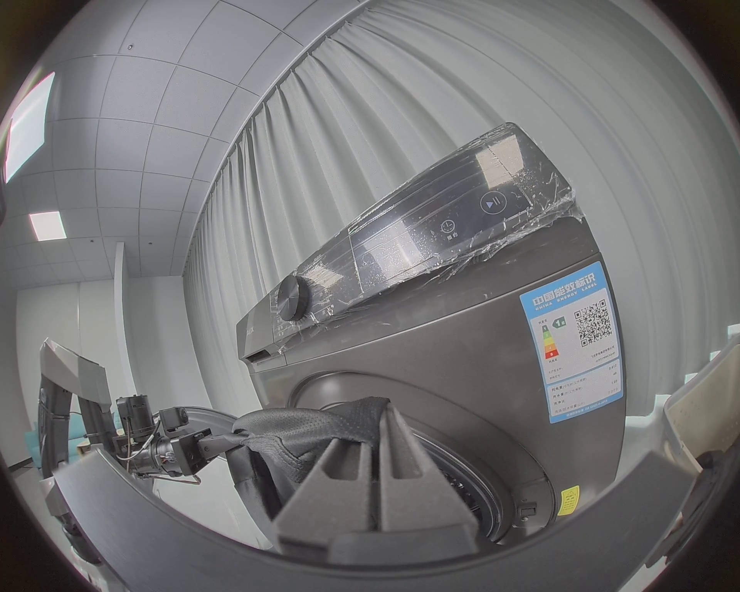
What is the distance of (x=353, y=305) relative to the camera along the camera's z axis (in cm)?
19.7

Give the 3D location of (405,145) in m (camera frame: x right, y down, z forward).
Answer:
(0.141, -0.609, 0.695)

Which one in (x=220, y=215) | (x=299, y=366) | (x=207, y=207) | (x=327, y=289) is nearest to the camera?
(x=327, y=289)

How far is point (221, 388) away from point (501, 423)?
3.107 m

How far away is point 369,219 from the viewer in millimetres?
193

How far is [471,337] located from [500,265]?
59 mm

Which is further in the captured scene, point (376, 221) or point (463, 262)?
point (376, 221)

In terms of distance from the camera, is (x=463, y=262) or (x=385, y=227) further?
(x=385, y=227)

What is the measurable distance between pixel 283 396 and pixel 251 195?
157.1 cm

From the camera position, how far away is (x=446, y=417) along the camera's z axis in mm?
170

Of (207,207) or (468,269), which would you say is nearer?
(468,269)

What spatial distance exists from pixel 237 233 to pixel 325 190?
3.417 feet

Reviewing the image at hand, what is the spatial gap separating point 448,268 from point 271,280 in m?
1.255

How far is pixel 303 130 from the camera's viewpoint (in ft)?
3.332

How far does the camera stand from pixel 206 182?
1881 mm

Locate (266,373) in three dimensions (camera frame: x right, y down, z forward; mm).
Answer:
(-205, 154, 353)

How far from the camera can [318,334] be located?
0.241 m

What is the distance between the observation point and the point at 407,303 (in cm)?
17.2

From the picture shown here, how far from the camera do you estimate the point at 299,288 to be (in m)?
0.239

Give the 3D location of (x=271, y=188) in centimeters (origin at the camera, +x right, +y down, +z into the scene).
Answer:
(-67.0, -71.8, 116.9)

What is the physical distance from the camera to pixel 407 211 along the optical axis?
0.166 meters

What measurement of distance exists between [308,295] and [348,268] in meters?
0.073

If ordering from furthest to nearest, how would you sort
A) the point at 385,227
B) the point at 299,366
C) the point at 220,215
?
the point at 220,215, the point at 299,366, the point at 385,227
